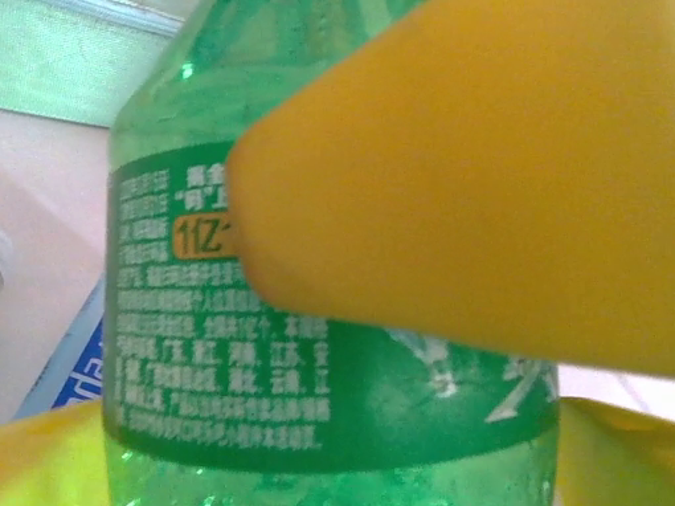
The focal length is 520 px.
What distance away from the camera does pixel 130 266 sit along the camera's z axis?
78mm

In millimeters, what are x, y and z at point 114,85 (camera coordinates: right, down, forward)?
(-132, -99, 298)

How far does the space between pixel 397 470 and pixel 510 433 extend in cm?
1.7

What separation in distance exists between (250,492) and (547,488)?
4.6 cm

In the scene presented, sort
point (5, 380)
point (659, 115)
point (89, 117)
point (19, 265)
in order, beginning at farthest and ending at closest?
point (89, 117), point (19, 265), point (5, 380), point (659, 115)

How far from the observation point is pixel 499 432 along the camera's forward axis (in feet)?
0.235

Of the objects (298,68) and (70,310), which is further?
(70,310)

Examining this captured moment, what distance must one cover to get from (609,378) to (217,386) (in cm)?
50.5

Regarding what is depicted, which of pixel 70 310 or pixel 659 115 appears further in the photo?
pixel 70 310

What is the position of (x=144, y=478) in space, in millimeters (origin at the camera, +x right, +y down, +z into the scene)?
(-29, 33, 77)

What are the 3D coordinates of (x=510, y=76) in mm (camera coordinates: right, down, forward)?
(12, -12, 35)

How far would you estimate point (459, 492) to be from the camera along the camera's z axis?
0.071 metres

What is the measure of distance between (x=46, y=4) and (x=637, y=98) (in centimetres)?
29.0

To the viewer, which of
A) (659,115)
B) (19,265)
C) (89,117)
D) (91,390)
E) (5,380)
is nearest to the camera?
(659,115)

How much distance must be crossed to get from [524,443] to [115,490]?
6.2 cm

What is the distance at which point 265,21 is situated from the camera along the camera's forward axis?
81 mm

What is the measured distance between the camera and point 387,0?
0.084 m

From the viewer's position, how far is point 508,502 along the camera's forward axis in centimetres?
7.5

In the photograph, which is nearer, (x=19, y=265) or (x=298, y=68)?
(x=298, y=68)

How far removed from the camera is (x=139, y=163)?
0.078 meters

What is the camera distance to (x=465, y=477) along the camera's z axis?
0.071 metres

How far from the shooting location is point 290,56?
0.254ft

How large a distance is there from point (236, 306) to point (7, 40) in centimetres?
27.1
